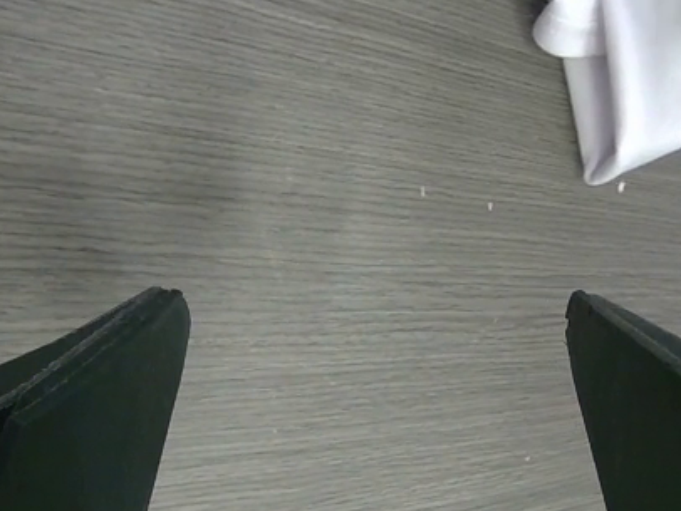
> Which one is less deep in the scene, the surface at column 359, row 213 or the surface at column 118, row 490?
The surface at column 118, row 490.
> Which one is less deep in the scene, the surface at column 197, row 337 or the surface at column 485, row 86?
The surface at column 197, row 337.
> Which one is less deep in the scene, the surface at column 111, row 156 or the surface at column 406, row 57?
The surface at column 111, row 156.
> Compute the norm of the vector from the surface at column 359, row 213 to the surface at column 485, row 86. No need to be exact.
0.07m.
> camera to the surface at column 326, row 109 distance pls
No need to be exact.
0.22m.
